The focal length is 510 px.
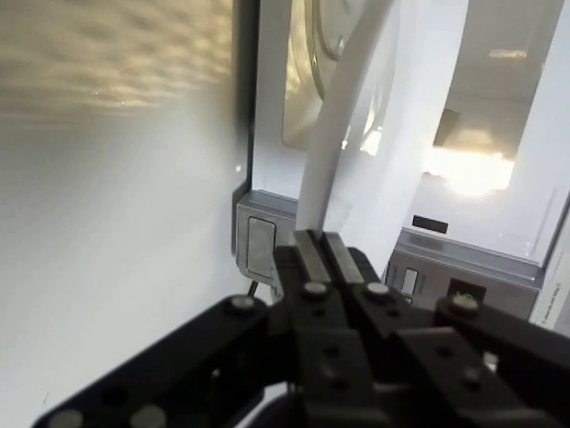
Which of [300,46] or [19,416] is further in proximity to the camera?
[300,46]

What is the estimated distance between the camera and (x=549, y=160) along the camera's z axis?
1.208 ft

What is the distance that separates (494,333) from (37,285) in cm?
24.1

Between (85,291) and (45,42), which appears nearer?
(45,42)

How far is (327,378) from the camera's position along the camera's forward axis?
0.09 meters

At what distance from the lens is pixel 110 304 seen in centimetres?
34.0

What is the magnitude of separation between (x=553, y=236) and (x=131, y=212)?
29.7 cm

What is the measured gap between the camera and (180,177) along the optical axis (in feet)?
1.26

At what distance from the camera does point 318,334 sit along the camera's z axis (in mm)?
102

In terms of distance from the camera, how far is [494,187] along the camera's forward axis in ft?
1.29

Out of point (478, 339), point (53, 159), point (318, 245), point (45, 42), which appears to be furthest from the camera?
point (53, 159)

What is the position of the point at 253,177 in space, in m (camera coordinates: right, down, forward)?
(-0.030, -0.034, 0.472)

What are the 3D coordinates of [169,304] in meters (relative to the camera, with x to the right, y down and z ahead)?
(-0.096, 0.075, 0.416)

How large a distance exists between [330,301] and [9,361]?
0.23m

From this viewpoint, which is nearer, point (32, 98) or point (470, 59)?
point (32, 98)

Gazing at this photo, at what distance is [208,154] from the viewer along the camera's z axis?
415mm

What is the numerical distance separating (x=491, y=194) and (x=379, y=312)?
0.30m

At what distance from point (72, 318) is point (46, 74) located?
0.496 ft

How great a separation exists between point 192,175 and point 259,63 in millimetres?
110

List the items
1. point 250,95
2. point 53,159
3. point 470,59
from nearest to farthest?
point 53,159
point 250,95
point 470,59

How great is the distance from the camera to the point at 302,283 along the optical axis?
13.7 centimetres

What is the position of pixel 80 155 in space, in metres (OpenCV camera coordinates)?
(-0.117, -0.034, 0.278)

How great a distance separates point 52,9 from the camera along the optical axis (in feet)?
0.78
